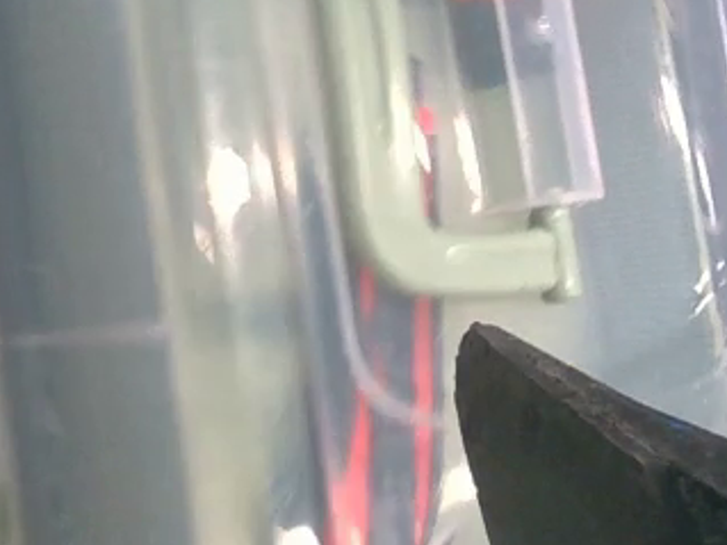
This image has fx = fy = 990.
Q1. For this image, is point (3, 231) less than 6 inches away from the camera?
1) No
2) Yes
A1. 1

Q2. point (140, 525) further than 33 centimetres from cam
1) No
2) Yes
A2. 1

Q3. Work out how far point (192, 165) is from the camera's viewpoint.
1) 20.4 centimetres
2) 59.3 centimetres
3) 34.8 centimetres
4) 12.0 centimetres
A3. 1

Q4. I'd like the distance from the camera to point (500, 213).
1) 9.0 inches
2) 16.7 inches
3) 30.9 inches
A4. 1

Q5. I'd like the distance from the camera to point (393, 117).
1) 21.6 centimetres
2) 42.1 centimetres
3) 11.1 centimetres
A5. 1

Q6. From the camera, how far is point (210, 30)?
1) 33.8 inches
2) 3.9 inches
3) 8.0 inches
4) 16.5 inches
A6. 3

